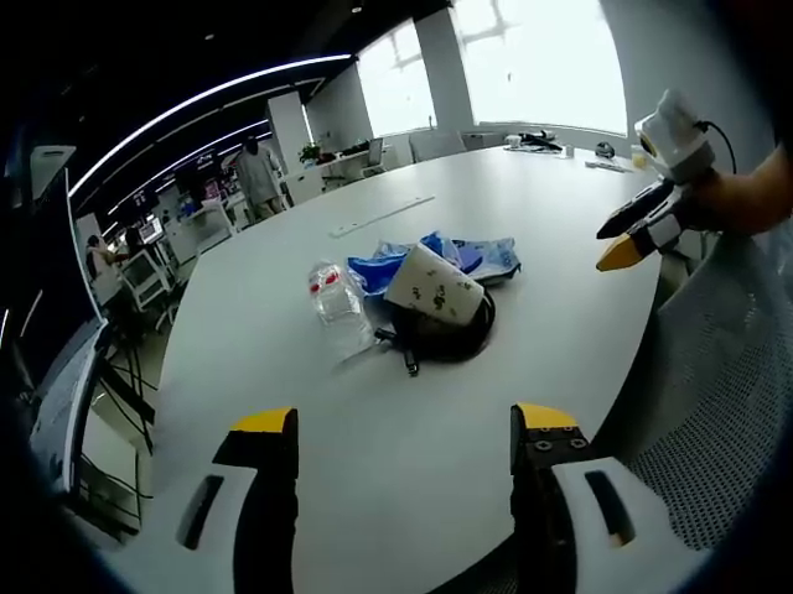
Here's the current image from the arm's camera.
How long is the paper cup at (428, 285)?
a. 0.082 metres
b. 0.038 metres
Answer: a
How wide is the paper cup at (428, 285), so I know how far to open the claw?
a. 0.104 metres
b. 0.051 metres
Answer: b
